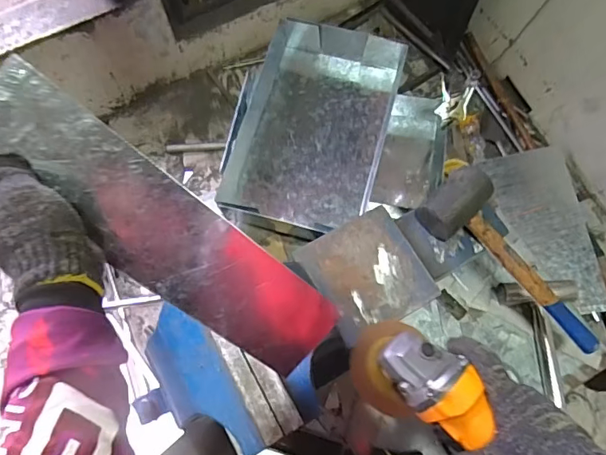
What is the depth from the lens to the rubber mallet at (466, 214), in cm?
68.9
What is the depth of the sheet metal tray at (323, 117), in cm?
84.7
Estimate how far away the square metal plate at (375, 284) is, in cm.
65.8
